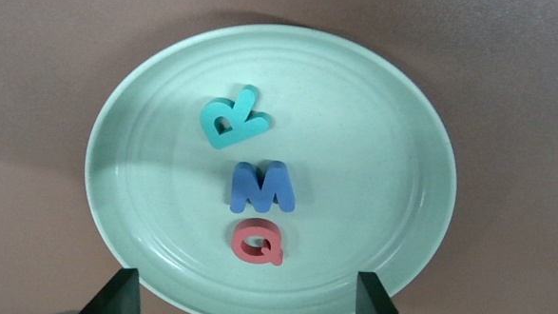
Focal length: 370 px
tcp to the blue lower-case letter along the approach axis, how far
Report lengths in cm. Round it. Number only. 5
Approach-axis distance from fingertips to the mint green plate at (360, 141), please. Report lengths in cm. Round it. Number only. 5
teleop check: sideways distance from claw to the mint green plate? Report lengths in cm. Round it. 6 right
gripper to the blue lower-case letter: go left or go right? right
